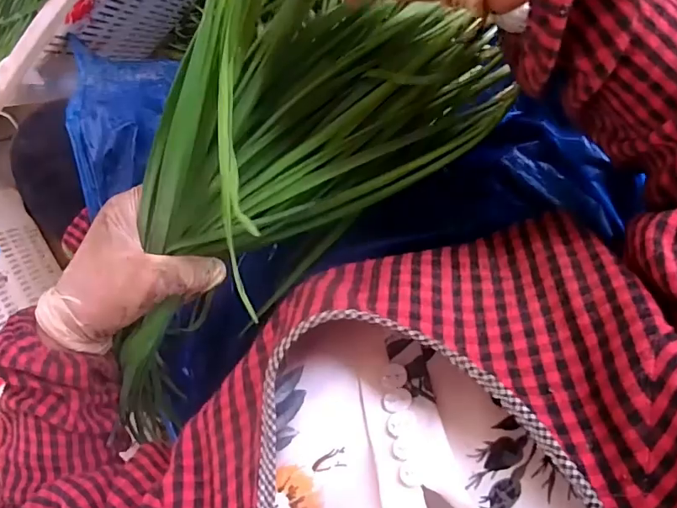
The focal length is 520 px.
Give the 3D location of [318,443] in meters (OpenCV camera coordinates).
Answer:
(-0.008, 0.082, 0.213)

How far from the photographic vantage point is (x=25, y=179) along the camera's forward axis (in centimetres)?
39.2

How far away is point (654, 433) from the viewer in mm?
153

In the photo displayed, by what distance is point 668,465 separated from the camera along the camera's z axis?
0.145 m

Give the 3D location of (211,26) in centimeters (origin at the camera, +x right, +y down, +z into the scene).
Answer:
(-6.3, -11.6, 23.8)

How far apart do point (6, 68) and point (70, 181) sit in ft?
0.652

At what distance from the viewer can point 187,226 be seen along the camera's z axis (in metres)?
0.293

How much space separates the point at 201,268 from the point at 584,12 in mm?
251

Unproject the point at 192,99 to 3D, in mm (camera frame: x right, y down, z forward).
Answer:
(-76, -81, 254)

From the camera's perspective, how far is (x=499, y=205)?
0.352 meters

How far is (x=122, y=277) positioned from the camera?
0.926 ft

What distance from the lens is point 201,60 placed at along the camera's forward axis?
24.4 cm

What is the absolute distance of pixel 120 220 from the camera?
0.292 meters

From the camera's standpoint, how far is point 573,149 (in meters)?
0.345
